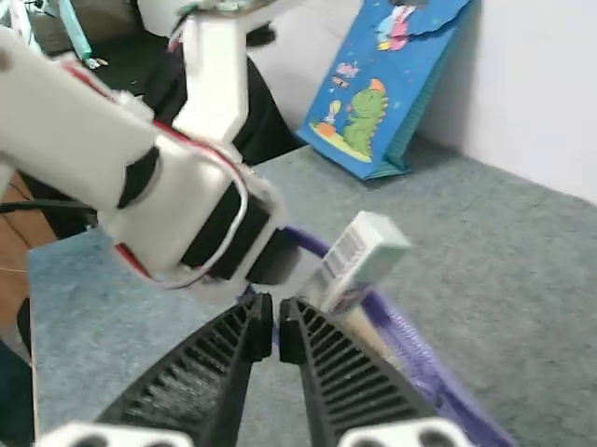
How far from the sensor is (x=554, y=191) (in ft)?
1.62

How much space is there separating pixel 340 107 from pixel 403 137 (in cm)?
12.9

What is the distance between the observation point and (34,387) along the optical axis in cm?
37.4

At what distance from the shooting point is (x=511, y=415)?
0.30 metres

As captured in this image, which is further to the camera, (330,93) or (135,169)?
(330,93)

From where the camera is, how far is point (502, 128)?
54.6cm

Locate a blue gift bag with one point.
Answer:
[392,84]

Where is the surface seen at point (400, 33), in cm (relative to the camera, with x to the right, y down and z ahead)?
(12.9, -26.4, 58.5)

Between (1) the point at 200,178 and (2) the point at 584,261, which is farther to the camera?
(2) the point at 584,261

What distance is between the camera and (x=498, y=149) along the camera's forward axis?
56.4 centimetres

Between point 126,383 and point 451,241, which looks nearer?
point 126,383

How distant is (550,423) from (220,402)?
29.4cm

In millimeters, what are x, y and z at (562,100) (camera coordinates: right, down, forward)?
(283, -138, 468)

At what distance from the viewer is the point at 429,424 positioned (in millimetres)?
72

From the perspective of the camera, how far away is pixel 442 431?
0.234 ft

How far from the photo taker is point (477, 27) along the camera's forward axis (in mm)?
525

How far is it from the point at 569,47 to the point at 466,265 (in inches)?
10.08

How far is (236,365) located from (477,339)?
303mm
